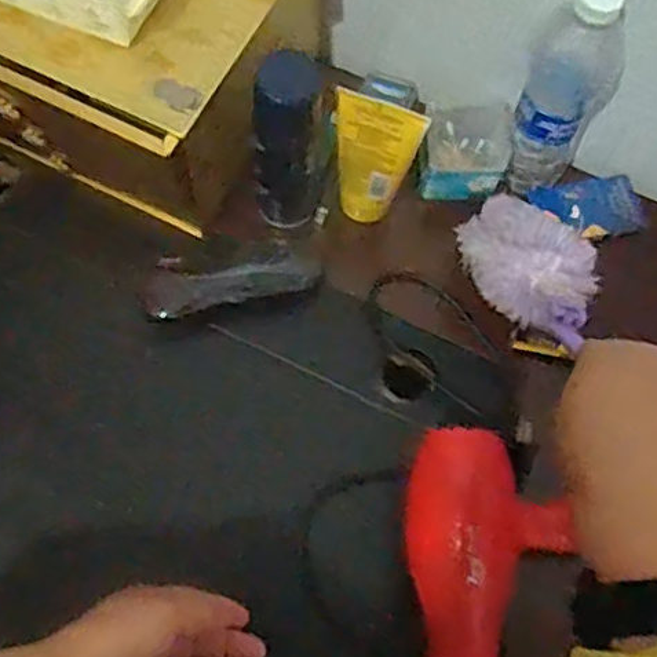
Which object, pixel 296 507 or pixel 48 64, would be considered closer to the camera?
pixel 48 64

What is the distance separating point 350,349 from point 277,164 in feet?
0.581

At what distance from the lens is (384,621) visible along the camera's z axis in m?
0.650

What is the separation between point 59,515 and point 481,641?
1.115 ft

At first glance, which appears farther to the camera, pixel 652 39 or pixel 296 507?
pixel 652 39

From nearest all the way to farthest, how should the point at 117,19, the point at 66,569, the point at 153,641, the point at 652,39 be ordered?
the point at 153,641 → the point at 117,19 → the point at 66,569 → the point at 652,39

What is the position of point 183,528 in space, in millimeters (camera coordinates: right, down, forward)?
(-117, 161, 659)

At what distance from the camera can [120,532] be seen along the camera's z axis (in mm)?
655

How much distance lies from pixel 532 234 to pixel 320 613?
0.340m

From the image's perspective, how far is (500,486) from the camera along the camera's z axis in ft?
1.991

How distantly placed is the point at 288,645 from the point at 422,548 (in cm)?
14.8

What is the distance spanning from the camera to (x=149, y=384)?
27.02 inches

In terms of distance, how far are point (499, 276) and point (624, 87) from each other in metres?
0.462

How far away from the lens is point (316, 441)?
694 mm

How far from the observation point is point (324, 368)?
702mm

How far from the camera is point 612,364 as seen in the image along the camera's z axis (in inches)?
17.10

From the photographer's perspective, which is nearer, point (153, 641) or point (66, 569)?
point (153, 641)

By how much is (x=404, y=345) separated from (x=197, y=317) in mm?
185

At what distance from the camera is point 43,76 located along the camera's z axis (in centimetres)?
60.9

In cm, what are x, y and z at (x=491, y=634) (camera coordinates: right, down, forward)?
(11.3, 21.4, 58.0)

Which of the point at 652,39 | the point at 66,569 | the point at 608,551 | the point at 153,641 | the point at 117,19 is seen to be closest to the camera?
the point at 608,551

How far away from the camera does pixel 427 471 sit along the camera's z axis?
1.965 feet

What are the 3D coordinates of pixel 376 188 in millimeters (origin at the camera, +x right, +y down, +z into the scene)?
(40, -120, 688)
